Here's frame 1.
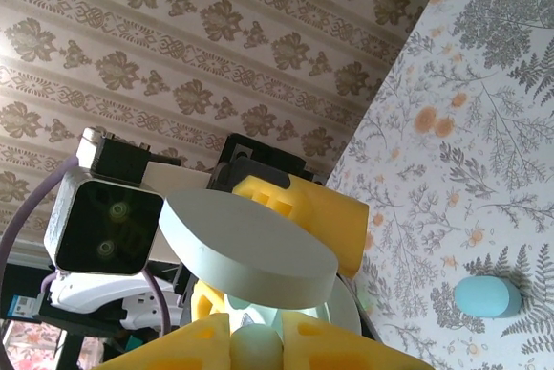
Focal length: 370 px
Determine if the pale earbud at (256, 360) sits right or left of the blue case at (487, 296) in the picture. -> Left
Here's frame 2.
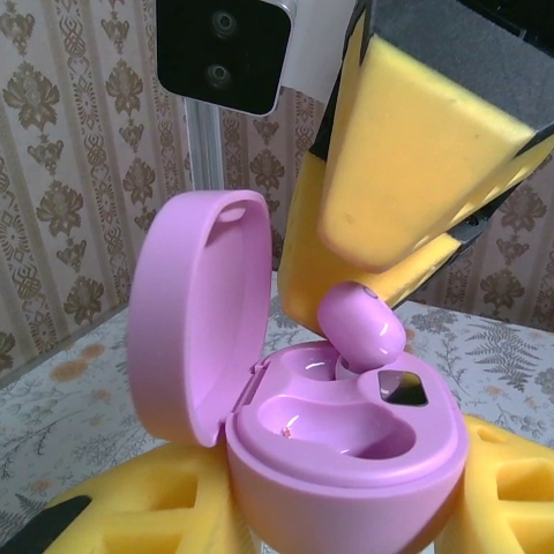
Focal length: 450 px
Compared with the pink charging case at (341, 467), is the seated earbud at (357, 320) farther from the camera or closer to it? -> Farther
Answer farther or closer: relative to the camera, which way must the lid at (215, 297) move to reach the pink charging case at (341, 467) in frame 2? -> Closer
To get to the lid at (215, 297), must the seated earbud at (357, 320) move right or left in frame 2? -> Left
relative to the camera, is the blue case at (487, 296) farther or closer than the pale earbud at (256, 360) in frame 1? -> Farther
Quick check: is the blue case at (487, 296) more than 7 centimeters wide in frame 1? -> No
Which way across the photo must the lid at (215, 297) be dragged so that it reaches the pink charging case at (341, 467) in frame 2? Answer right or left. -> Right
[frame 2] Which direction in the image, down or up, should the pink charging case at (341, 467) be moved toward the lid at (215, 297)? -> Up
